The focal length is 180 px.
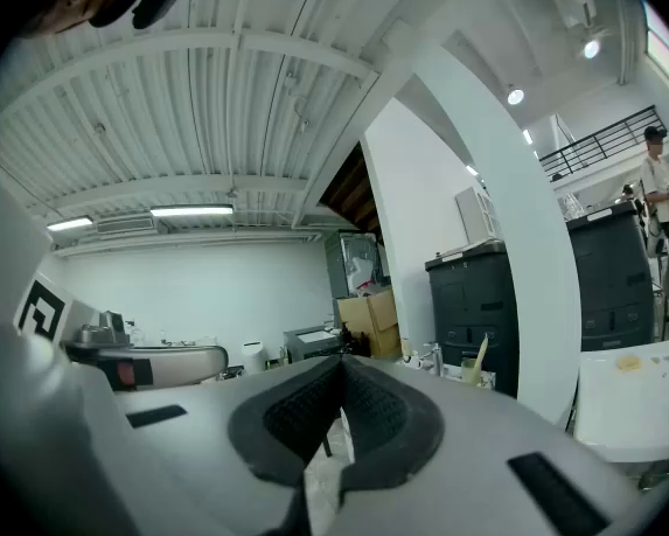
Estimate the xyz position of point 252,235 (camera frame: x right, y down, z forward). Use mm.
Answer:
(-1583, -631, 3227)

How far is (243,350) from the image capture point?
2.623 meters

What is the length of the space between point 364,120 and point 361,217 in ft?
5.272

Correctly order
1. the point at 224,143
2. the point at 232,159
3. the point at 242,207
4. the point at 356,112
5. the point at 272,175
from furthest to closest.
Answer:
the point at 242,207 → the point at 272,175 → the point at 232,159 → the point at 224,143 → the point at 356,112

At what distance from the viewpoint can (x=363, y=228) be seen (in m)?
3.094

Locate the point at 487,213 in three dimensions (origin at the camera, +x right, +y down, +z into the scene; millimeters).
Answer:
(1932, -701, 1746)

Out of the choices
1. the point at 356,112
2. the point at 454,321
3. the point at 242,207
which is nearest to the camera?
the point at 454,321

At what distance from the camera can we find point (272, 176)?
2.233 metres

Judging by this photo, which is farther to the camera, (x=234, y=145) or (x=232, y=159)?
(x=232, y=159)

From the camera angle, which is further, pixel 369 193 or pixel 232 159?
pixel 369 193

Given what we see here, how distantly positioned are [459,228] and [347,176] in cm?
156.6

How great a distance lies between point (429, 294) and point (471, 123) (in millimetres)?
1183

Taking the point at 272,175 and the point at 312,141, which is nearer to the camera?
the point at 312,141

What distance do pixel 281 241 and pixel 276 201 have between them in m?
1.023

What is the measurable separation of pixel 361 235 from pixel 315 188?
90.5 centimetres

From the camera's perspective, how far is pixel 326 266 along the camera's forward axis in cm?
398.6

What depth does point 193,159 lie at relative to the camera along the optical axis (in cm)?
155.3

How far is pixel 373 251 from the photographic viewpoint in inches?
89.75

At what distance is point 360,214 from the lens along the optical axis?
2813mm

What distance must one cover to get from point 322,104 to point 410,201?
1.251 meters

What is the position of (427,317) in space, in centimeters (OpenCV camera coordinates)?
(73.0, 38.7, 125.5)

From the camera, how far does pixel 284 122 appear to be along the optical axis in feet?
4.750

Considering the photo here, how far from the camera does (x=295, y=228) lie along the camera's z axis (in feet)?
10.909
